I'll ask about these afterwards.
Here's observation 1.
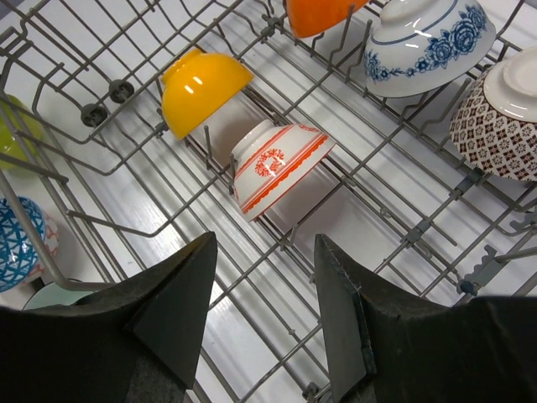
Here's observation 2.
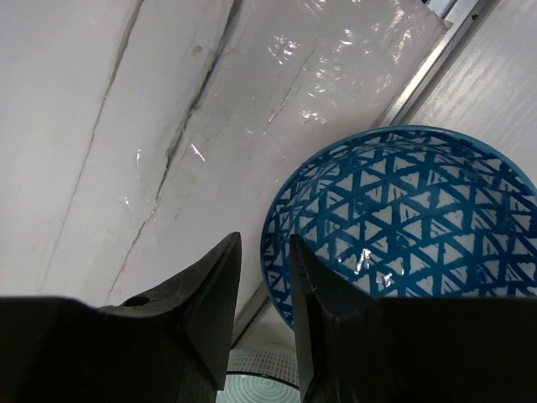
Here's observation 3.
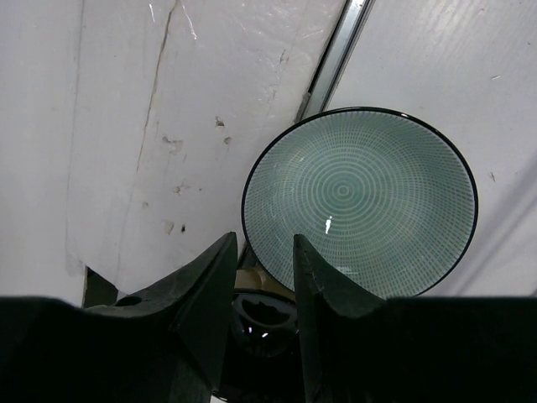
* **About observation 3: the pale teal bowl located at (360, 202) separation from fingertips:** 3.3 inches.
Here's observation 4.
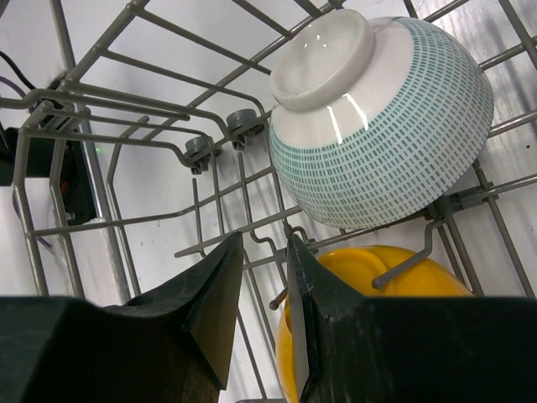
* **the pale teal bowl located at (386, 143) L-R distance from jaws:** 1.9 inches to the right.
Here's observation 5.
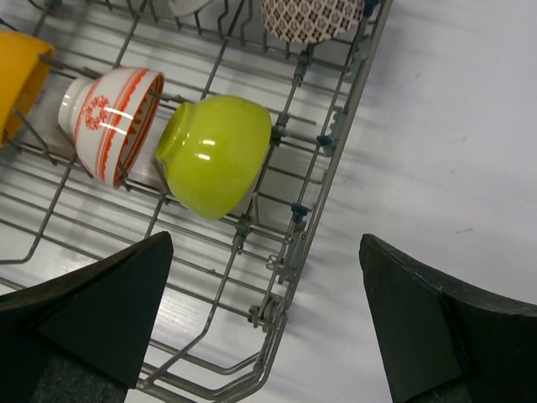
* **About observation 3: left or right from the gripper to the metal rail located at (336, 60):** Right.
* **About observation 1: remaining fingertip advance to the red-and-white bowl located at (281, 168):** 4.3 inches.
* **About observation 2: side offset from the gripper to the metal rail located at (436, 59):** 3.3 inches to the right.
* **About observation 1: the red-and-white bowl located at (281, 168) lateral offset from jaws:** 0.4 inches to the right.
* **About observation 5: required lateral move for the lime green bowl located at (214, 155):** Left.
